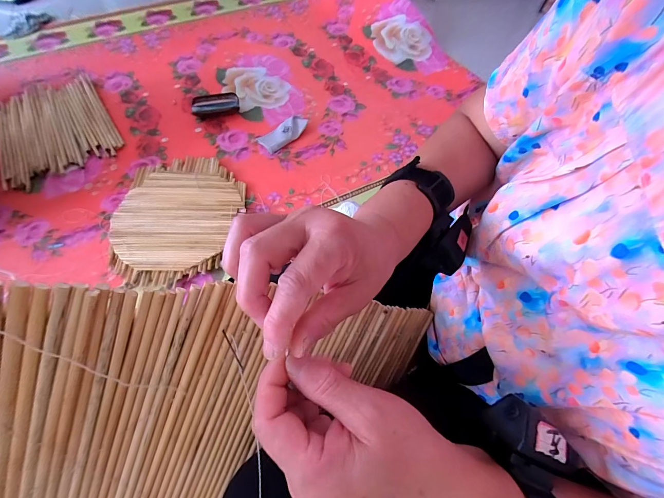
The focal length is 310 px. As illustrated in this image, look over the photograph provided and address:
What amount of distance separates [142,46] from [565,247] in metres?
1.659

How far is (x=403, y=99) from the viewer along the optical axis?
1164 millimetres

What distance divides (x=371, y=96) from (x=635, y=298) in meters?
1.110

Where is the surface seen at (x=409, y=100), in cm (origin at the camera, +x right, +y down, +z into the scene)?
(29.0, -55.7, 116.2)

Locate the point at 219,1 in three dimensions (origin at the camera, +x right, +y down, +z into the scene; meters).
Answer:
(-0.525, -1.152, 1.446)

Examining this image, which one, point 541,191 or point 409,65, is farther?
point 409,65

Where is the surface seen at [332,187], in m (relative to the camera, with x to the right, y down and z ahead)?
(0.001, -0.185, 0.927)

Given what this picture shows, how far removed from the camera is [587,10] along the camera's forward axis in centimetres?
19.5

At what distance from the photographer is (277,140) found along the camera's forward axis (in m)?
1.003

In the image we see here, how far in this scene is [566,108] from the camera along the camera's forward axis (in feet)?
0.706

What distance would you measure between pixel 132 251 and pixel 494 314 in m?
0.812

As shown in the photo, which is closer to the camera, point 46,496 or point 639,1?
point 639,1

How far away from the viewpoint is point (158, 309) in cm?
19.7

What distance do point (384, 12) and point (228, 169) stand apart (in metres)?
1.045

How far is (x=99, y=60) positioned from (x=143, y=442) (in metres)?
1.528

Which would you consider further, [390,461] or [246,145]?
[246,145]

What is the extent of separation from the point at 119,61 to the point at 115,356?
1.468 m

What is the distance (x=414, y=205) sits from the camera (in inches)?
10.46

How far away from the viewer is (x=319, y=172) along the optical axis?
0.945 metres

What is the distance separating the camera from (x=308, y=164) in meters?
0.954

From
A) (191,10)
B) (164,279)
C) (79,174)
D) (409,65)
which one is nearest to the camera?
(164,279)

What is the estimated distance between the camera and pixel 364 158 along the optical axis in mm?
999

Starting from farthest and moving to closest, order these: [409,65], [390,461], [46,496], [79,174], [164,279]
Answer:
[409,65], [79,174], [164,279], [46,496], [390,461]
